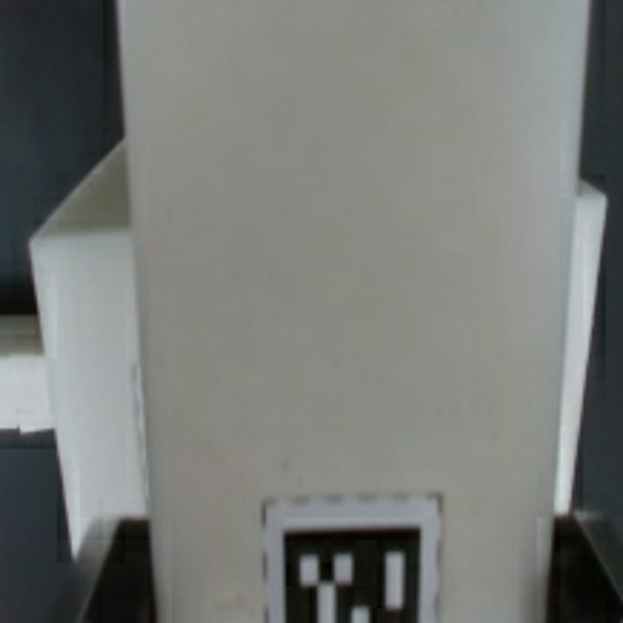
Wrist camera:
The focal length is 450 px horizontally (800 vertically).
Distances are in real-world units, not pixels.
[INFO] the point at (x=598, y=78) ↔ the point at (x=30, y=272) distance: 29 centimeters.
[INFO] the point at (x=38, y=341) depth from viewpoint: 22 centimeters.
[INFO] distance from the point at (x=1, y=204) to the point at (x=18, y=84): 3 centimeters.
